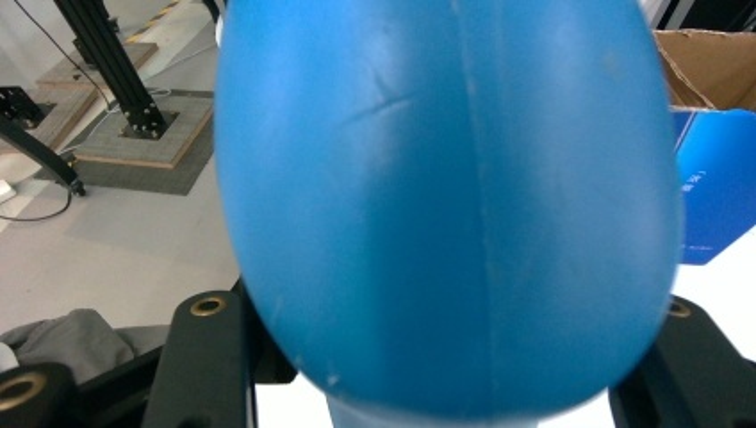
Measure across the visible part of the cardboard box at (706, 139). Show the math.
True size ≈ 18.7 cm
Edge pixels: (706, 32), (706, 261)
Size in pixels = 261 - 32 = 229 px
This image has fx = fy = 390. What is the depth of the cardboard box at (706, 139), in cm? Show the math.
Distance from the camera = focal length * true size / size in pixels = 390 * 18.7 / 229 = 31.8 cm
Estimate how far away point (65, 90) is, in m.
1.710
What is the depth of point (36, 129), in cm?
153.2
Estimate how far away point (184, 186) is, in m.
1.346
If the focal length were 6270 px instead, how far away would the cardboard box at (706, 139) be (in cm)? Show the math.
Distance from the camera = focal length * true size / size in pixels = 6270 * 18.7 / 229 = 512.0 cm
